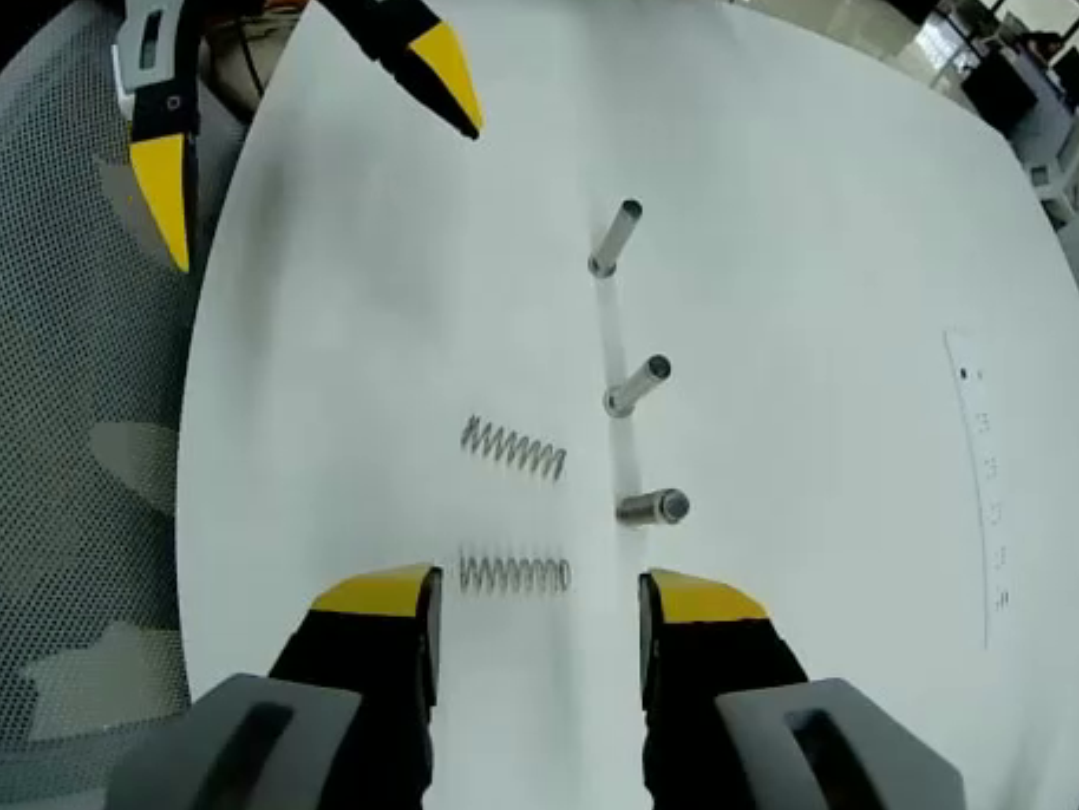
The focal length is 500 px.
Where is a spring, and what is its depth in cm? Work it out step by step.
Pixel: (487, 440)
Endpoints: (463, 430), (562, 467)
Apparent size = sqrt((562 - 463)^2 + (467 - 430)^2) = 106 px
True size: about 5.4 cm
Distance = focal length * true size / apparent size = 500 * 5.4 / 106 = 25.5 cm
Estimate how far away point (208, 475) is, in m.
0.22
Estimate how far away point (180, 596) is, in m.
0.19
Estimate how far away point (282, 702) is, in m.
0.05
